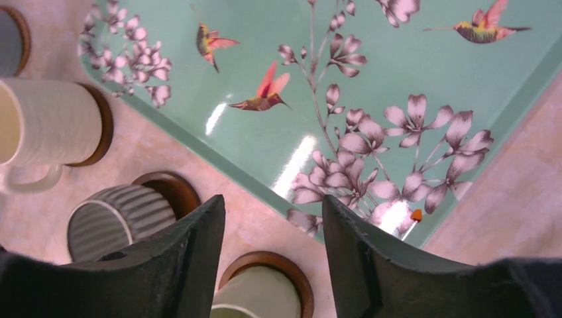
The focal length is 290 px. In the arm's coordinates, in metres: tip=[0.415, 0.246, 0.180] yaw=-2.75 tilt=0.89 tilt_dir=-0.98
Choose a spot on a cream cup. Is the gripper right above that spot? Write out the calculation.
Cream cup: pixel (50, 122)
Spot straight below the gripper: (312, 179)
Gap right in the image ≈ -0.261 m
Gap up in the image ≈ 0.057 m
Image right, in the arm's axes = (cos(yaw), sin(yaw)) = (cos(-2.75), sin(-2.75)) = (-0.924, -0.382)
Image up, in the arm's axes = (-sin(yaw), cos(yaw)) = (0.382, -0.924)
Move = gap right × image right + gap up × image up = -0.261 × (-0.924, -0.382) + 0.057 × (0.382, -0.924) = (0.263, 0.047) m
Target = tip + move = (0.415, 0.246) + (0.263, 0.047) = (0.678, 0.293) m
Distance to move = √(0.263² + 0.047²) = 0.267 m
Lined up (within 0.02 m)? 0.267 ≥ 0.02, so no
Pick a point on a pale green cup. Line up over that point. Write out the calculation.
Pale green cup: pixel (258, 298)
Spot straight below the gripper: (312, 179)
Gap right in the image ≈ -0.036 m
Gap up in the image ≈ -0.099 m
Image right, in the arm's axes = (cos(yaw), sin(yaw)) = (cos(-2.75), sin(-2.75)) = (-0.924, -0.382)
Image up, in the arm's axes = (-sin(yaw), cos(yaw)) = (0.382, -0.924)
Move = gap right × image right + gap up × image up = -0.036 × (-0.924, -0.382) + (-0.099) × (0.382, -0.924) = (-0.005, 0.105) m
Target = tip + move = (0.415, 0.246) + (-0.005, 0.105) = (0.410, 0.351) m
Distance to move = √((-0.005)² + 0.105²) = 0.105 m
Already lined up (within 0.02 m)? 0.105 ≥ 0.02, so no
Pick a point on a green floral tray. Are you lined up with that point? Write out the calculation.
Green floral tray: pixel (371, 40)
Spot straight below the gripper: (312, 179)
Gap right in the image ≈ 0.059 m
Gap up in the image ≈ 0.137 m
Image right, in the arm's axes = (cos(yaw), sin(yaw)) = (cos(-2.75), sin(-2.75)) = (-0.924, -0.382)
Image up, in the arm's axes = (-sin(yaw), cos(yaw)) = (0.382, -0.924)
Move = gap right × image right + gap up × image up = 0.059 × (-0.924, -0.382) + 0.137 × (0.382, -0.924) = (-0.002, -0.149) m
Target = tip + move = (0.415, 0.246) + (-0.002, -0.149) = (0.413, 0.097) m
Distance to move = √((-0.002)² + (-0.149)²) = 0.149 m
Lined up (within 0.02 m)? 0.149 ≥ 0.02, so no
